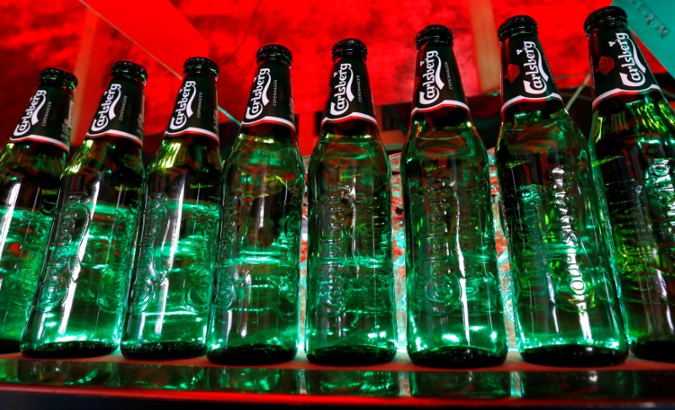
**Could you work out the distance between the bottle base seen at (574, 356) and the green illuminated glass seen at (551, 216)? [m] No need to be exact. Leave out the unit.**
0.09

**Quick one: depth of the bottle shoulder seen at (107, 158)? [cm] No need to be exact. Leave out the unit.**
43

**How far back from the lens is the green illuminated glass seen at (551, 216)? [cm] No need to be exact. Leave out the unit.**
34

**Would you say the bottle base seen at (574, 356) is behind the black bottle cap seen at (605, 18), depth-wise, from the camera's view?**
no

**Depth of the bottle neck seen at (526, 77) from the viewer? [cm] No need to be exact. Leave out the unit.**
38

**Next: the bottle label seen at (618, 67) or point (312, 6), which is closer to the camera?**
bottle label seen at (618, 67)

